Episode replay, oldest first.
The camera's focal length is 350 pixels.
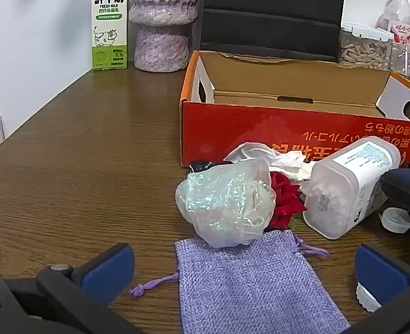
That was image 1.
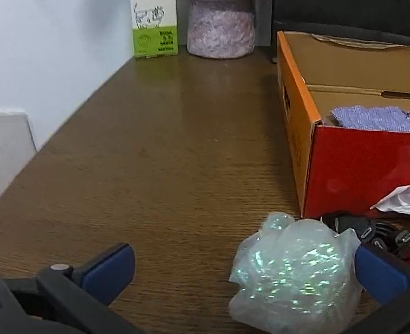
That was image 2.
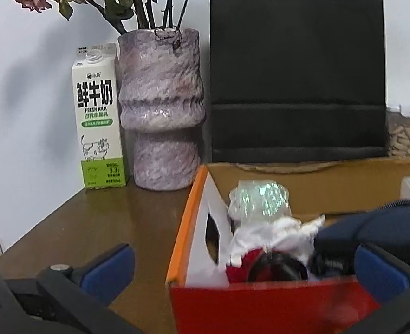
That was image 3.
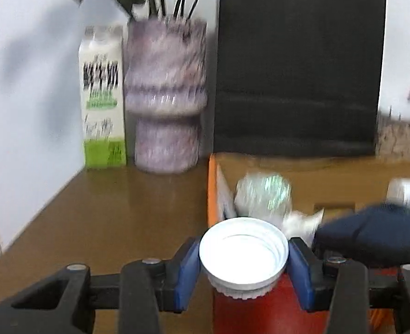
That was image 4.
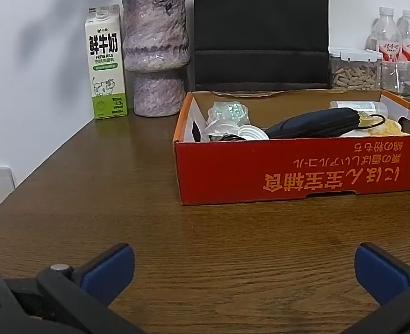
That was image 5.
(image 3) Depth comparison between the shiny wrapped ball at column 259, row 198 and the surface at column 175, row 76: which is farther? The surface at column 175, row 76
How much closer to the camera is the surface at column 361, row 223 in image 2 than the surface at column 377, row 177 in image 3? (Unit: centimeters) 18.9 cm
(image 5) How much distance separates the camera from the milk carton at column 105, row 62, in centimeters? Around 67.2 cm
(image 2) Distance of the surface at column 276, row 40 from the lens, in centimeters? Around 47.9 cm
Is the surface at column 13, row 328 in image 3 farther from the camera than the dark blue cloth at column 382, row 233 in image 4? No
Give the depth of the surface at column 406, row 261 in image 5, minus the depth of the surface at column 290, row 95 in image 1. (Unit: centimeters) -29.1 cm
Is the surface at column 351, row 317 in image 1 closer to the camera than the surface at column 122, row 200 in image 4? Yes
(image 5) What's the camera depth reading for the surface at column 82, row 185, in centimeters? Around 43.1 cm
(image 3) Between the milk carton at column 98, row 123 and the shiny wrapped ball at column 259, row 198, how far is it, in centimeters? Around 32.0 cm
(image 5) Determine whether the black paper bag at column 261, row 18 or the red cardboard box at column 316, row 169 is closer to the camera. The red cardboard box
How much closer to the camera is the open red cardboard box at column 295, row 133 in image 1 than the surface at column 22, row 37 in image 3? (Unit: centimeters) 30.0 cm
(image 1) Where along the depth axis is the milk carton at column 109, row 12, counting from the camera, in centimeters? Around 61.7 cm
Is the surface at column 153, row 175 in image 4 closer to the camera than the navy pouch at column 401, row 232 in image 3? No
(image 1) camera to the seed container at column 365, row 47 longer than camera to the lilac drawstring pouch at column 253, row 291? Yes
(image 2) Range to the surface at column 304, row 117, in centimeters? Around 20.6 cm
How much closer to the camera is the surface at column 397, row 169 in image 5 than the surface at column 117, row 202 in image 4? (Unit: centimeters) 12.4 cm
